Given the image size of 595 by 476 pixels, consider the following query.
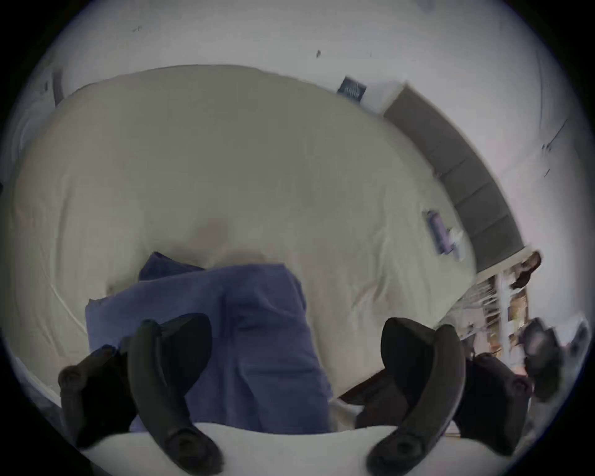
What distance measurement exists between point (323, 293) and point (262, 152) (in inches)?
10.16

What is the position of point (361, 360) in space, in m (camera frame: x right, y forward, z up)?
(0.095, 0.212, -0.182)

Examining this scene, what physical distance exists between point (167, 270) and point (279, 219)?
15.7cm

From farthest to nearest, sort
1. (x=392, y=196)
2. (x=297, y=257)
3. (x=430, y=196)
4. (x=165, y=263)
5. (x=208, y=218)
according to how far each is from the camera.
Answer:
(x=430, y=196) → (x=392, y=196) → (x=297, y=257) → (x=208, y=218) → (x=165, y=263)

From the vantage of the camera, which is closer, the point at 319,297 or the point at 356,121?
the point at 319,297

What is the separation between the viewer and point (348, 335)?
0.724 ft

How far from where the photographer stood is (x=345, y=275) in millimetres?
257

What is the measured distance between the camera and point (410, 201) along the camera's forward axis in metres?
0.477

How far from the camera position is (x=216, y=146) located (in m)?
0.256

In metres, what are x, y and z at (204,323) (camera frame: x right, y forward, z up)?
(-0.051, 0.081, -0.047)

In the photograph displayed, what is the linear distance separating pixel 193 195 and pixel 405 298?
0.409 m

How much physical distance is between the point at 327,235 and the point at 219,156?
217 millimetres

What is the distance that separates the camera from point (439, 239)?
19.09 inches

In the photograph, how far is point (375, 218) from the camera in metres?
0.352

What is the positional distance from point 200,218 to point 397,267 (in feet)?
1.180

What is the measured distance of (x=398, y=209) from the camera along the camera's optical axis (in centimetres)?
42.1

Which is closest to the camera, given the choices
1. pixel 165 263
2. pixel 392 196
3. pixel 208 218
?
pixel 165 263

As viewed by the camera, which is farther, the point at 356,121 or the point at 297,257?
the point at 356,121

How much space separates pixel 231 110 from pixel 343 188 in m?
0.318

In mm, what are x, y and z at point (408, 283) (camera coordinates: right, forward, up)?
(237, 321, -95)

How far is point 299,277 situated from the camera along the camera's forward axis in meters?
0.222

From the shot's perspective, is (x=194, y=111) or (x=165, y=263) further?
(x=194, y=111)

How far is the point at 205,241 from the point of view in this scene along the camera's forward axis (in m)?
0.188
